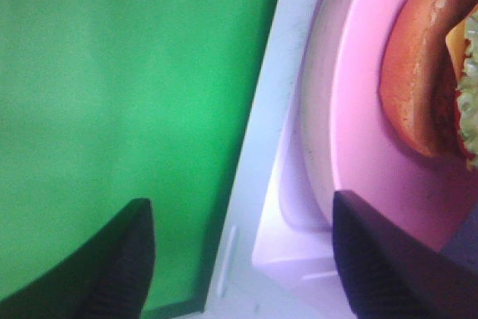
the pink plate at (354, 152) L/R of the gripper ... right
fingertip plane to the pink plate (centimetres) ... 11
